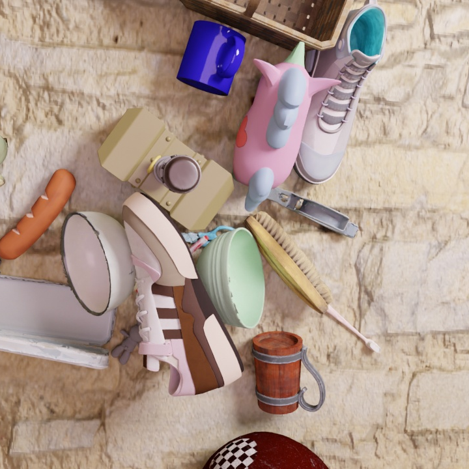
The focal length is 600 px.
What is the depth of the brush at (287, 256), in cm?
93.8
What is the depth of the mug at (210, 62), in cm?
85.7
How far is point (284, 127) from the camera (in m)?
0.788
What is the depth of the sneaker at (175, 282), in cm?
81.0
